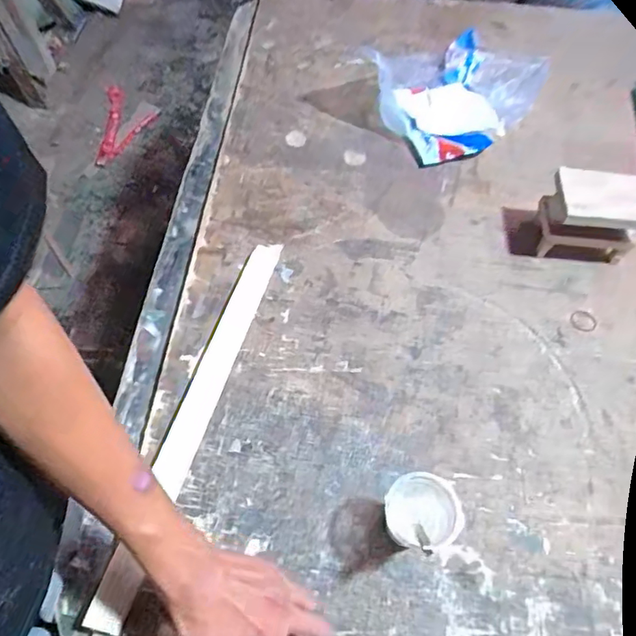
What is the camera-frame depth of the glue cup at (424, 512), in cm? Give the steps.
Edges: (424, 471), (424, 552)
True size parallel to the image plane ≈ 8.3 cm
Size in pixels = 552 − 471 = 81 px
Focal length ≈ 520 px
Distance = focal length × true size ÷ size in pixels = 520 × 8.3 ÷ 81 = 53.3 cm
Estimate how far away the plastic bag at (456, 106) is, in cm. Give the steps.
Edges: (377, 105), (547, 74)
True size parallel to the image plane ≈ 29.8 cm
Size in pixels = √((547 − 377)² + (105 − 74)²) = 173 px
Distance = focal length × true size ÷ size in pixels = 520 × 29.8 ÷ 173 = 89.6 cm
